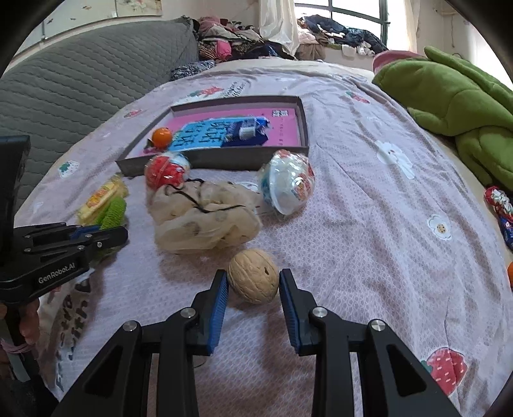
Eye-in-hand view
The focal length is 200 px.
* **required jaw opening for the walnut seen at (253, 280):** 3.0cm
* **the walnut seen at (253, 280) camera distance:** 10.7cm
